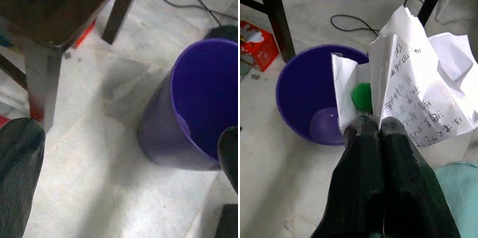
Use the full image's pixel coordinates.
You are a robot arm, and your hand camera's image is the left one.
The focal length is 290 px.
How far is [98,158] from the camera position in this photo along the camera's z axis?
0.781 metres

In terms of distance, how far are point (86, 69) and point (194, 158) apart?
438mm

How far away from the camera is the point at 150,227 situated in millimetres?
766

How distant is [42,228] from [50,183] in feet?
0.345

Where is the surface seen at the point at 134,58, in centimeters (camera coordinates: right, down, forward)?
(4.8, -19.3, 90.7)

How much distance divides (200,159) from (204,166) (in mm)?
51

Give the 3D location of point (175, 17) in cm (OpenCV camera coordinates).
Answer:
(19.8, -35.9, 100.3)

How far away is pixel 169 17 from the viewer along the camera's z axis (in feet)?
3.266

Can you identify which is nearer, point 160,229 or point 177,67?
point 177,67

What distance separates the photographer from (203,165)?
580mm

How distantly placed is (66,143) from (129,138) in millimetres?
180

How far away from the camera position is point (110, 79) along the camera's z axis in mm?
862

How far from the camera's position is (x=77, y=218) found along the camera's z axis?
2.359 ft

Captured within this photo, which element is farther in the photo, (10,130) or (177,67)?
(177,67)

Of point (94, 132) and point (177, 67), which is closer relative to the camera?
point (177, 67)

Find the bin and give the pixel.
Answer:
(218,98)

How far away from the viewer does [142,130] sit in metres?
0.759

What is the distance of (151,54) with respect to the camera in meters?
0.928
